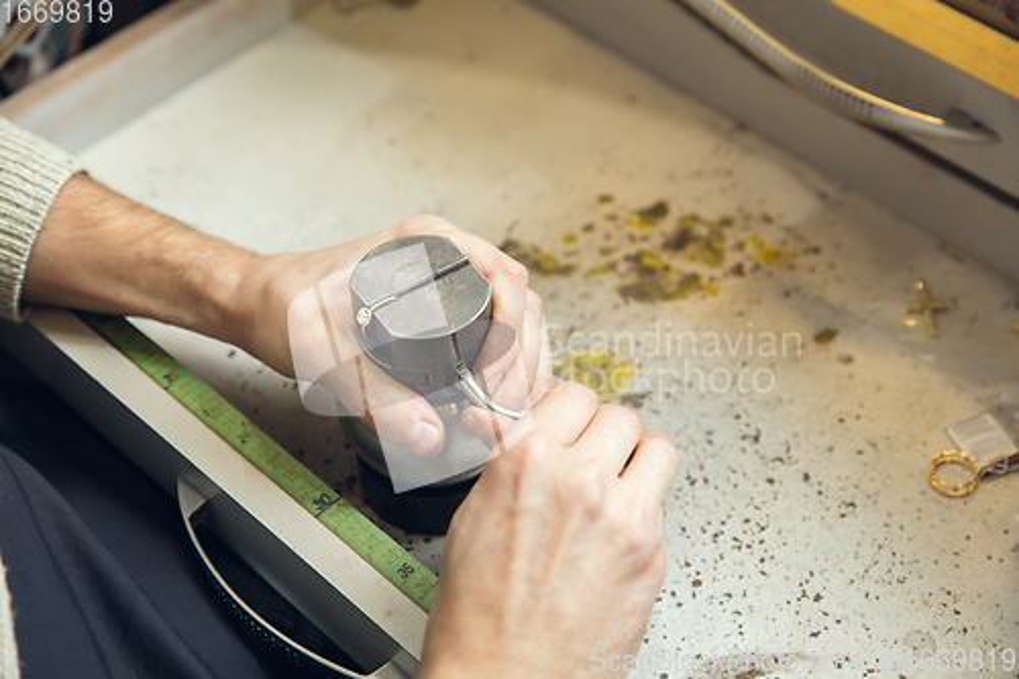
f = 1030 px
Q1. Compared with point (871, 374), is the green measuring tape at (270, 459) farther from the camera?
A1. No.

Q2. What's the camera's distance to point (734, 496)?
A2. 53.2 centimeters.

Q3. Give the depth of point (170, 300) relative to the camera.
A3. 53.7 centimeters.

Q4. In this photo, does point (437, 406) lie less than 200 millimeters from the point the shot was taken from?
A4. No.

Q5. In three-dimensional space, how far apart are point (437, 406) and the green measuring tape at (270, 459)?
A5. 9.6 centimeters.

